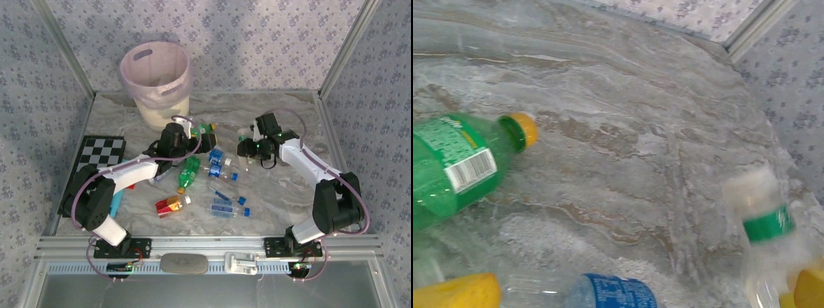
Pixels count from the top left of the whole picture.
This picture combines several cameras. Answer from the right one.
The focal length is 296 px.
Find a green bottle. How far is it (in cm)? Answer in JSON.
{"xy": [442, 169], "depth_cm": 16.7}
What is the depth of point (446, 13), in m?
0.290
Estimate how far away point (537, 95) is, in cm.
30.4
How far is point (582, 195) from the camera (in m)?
0.277
